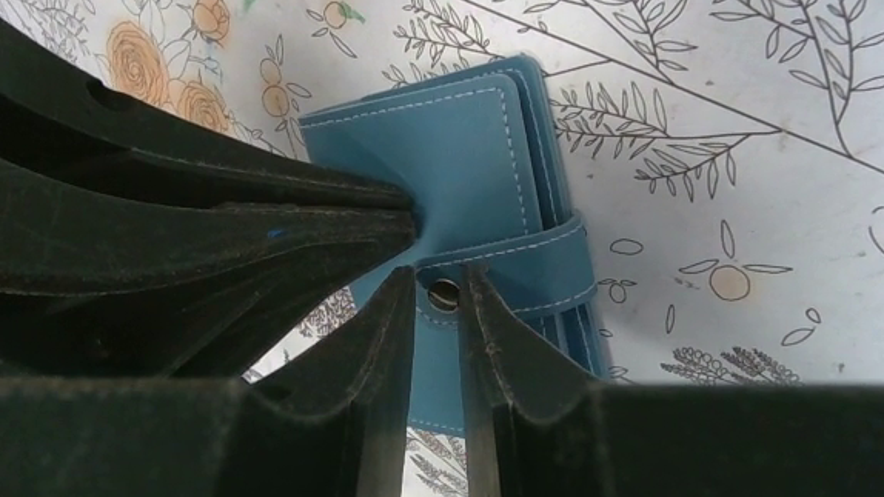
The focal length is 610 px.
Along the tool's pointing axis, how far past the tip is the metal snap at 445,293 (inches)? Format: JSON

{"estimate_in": 0.2}

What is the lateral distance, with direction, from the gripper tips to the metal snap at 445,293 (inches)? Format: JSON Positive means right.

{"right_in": 0.1}

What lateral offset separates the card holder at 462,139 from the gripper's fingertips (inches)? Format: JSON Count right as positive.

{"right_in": 0.3}

